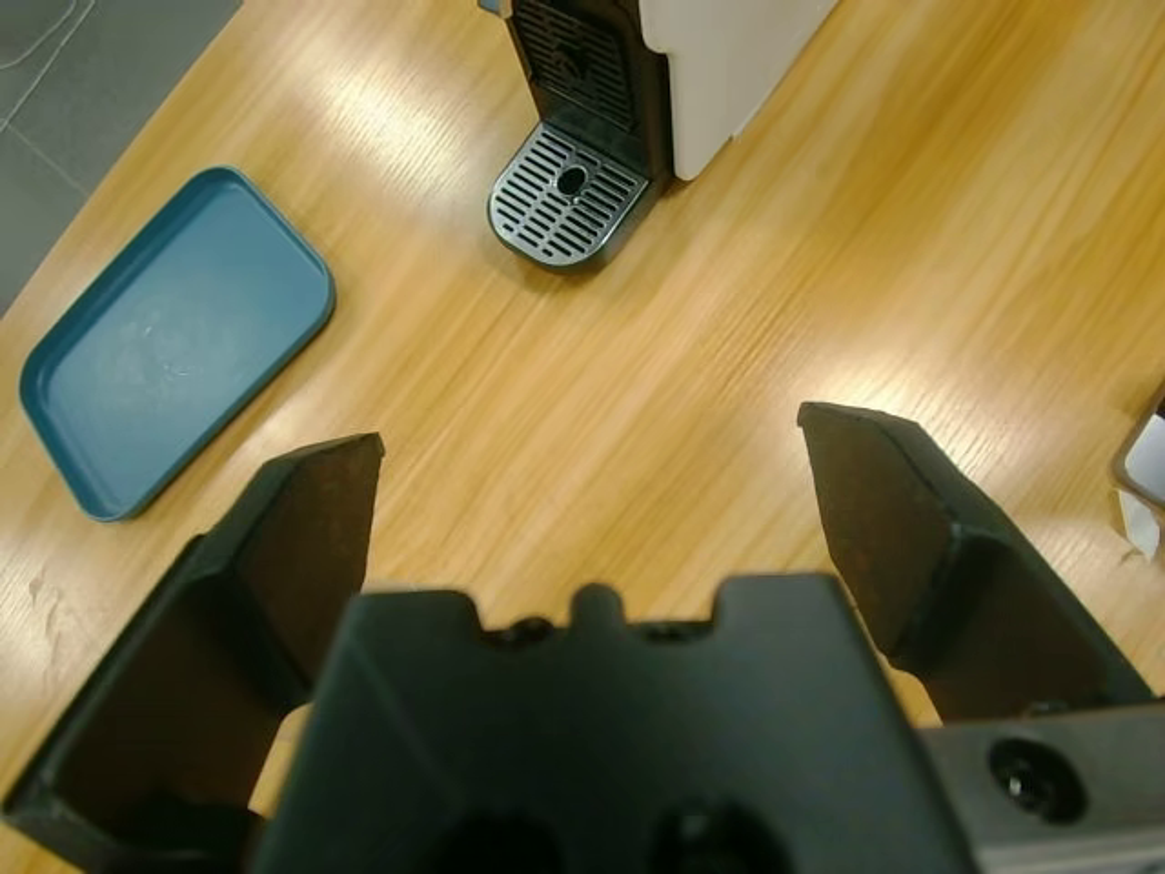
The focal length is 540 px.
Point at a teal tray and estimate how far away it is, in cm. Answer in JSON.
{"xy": [173, 335], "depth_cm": 38.3}
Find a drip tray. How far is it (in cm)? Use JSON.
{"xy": [568, 192], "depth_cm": 32.2}
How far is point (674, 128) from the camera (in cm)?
28.5
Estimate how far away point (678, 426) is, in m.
0.311
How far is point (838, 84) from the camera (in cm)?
32.8
